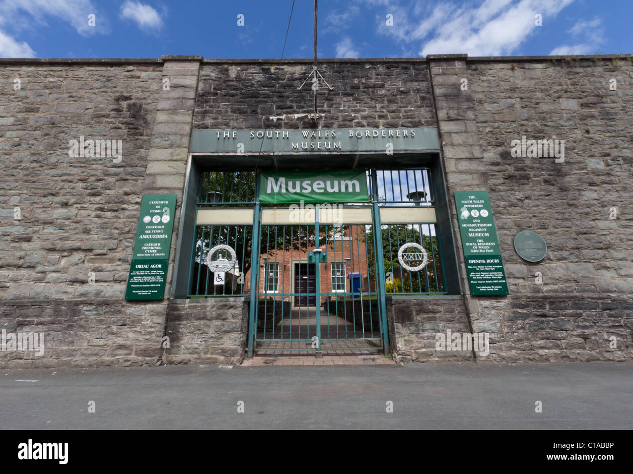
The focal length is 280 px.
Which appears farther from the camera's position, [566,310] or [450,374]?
[566,310]

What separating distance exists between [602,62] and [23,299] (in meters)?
14.1

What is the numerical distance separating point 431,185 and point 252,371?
218 inches

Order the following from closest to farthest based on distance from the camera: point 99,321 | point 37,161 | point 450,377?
point 450,377
point 99,321
point 37,161

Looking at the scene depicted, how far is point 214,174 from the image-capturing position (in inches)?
276

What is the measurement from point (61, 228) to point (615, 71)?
1342cm

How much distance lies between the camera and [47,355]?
5065 millimetres

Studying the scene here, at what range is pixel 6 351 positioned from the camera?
5059 mm

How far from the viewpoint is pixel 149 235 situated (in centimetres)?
565

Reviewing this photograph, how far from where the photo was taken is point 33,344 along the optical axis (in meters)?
5.11

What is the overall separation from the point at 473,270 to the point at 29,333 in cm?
845

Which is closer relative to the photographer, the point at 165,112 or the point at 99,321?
the point at 99,321

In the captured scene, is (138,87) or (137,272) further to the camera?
(138,87)

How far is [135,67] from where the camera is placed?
6.92 metres

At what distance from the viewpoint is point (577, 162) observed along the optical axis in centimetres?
633

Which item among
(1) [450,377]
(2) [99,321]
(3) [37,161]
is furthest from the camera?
(3) [37,161]

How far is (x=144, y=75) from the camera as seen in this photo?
22.5ft

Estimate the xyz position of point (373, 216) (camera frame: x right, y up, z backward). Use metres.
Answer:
(1.32, 0.47, -6.49)

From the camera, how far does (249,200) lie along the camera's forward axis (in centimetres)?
684

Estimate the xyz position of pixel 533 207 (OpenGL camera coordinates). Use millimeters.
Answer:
(4642, 622, -6017)

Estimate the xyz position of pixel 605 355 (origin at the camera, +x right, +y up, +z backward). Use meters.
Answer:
(5.32, -2.18, -5.18)

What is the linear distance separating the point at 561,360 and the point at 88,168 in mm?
10238

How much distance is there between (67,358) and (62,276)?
159 cm
